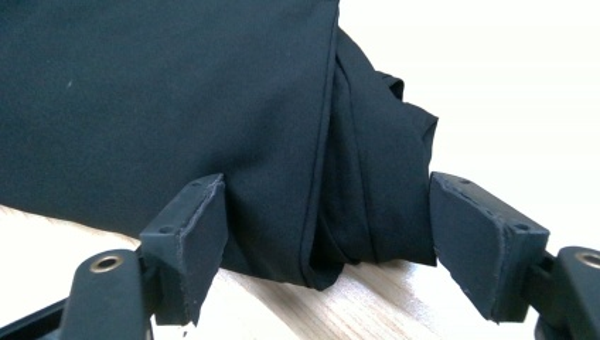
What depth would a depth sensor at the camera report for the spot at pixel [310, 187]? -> It's 8.3 centimetres away.
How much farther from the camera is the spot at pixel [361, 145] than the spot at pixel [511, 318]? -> About 2.0 centimetres further away.
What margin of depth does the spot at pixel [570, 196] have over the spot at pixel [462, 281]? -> Estimated 5.4 centimetres.
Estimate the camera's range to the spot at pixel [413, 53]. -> It's about 17.8 centimetres away.
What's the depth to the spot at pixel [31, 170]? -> It's roughly 11.5 centimetres from the lens.
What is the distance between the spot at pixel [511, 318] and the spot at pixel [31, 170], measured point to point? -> I'd say 15.9 centimetres.
